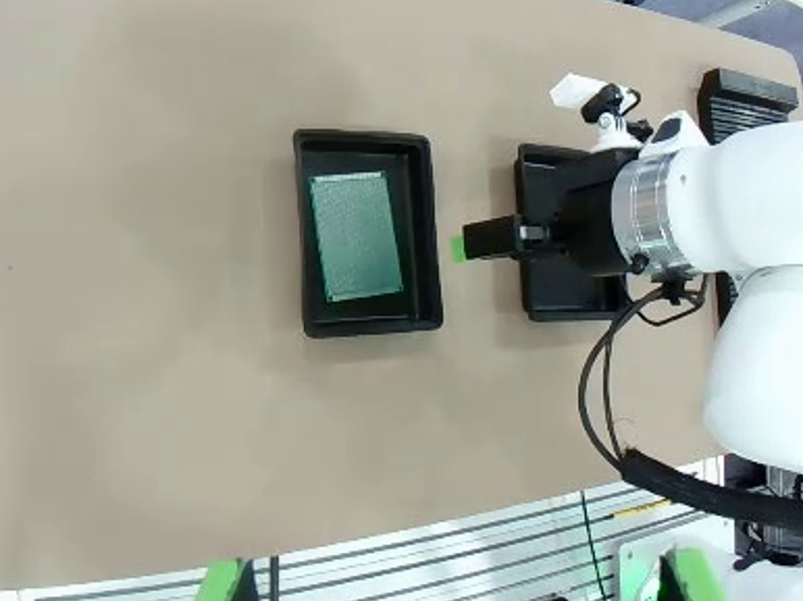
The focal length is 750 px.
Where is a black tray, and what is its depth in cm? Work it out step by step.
Location: (325, 152)
Endpoints: (302, 235), (433, 228)
Span in the image = sqrt((433 - 302)**2 + (235 - 228)**2) = 131 px
Real span ~ 12.9 cm
Depth = focal length * real span / span in the image = 750 * 12.9 / 131 = 73.9 cm
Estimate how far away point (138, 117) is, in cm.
60.7
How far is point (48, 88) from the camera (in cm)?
56.5
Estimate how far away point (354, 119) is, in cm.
70.9
